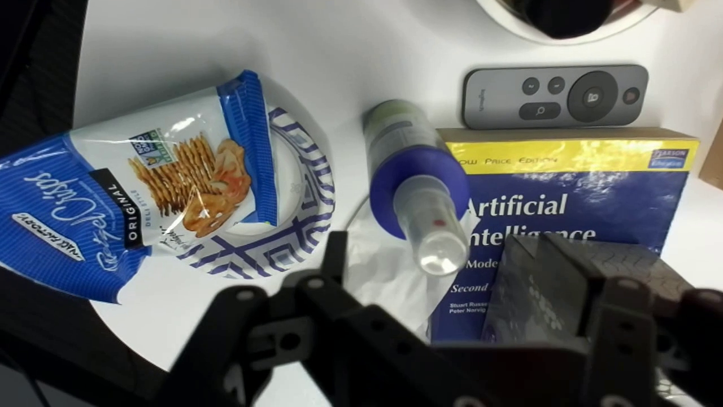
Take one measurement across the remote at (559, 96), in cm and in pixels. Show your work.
True span ≈ 14.0 cm
Opposite edges: (462, 99), (645, 94)
Span in pixels = √((645 - 462)² + (99 - 94)²) = 183 px
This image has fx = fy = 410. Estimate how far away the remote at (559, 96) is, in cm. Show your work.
Depth = focal length · true span / span in pixels = 410 · 14.0 / 183 = 31.4 cm
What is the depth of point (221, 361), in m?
0.088
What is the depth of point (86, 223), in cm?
28.3
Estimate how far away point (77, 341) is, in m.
1.437
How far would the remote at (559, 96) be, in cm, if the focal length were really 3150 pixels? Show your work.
Depth = focal length · true span / span in pixels = 3150 · 14.0 / 183 = 241.0 cm
